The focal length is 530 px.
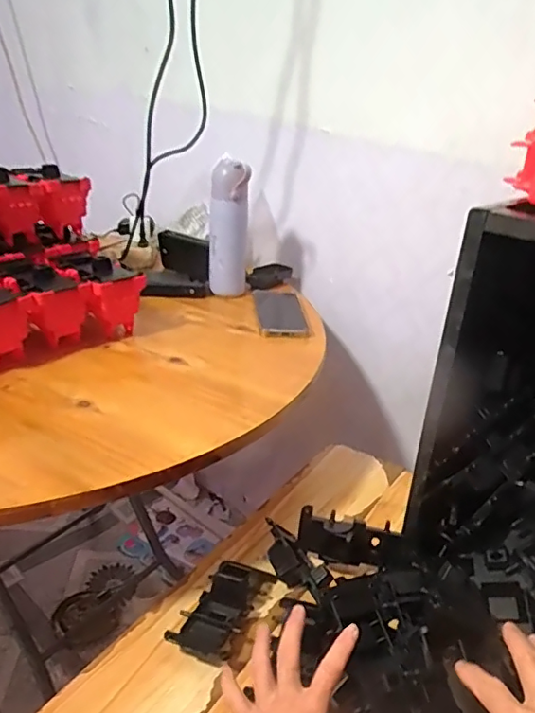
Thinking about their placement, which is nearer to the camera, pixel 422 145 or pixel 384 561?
pixel 384 561

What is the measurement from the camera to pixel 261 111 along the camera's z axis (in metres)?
1.448

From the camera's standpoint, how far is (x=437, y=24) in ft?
2.745

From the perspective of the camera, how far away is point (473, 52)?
32.26 inches

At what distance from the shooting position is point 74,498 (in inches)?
19.57

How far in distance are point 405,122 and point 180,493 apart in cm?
110.2

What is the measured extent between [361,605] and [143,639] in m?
0.243

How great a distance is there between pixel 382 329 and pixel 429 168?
28.3 cm

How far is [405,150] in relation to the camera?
932 mm

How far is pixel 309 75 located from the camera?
1.025 metres

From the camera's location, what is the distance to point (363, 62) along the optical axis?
924 mm

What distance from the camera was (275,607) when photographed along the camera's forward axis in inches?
23.28

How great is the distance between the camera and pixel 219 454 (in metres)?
0.577

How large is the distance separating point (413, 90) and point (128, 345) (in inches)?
23.54

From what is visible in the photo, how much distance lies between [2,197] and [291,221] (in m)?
0.525

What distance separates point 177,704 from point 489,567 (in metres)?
0.345

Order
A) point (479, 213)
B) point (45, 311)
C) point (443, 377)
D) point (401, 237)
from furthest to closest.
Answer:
point (401, 237), point (45, 311), point (443, 377), point (479, 213)

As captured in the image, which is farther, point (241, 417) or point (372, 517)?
point (372, 517)

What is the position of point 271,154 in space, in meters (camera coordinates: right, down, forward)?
(0.011, -0.385, 1.107)

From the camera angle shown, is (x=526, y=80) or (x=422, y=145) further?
(x=422, y=145)

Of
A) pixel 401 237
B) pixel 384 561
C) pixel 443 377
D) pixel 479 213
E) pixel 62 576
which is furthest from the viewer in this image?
pixel 62 576

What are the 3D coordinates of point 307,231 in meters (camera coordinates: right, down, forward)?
(0.081, -0.237, 1.085)

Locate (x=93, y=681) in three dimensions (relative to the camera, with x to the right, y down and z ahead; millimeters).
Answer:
(-175, 327, 507)
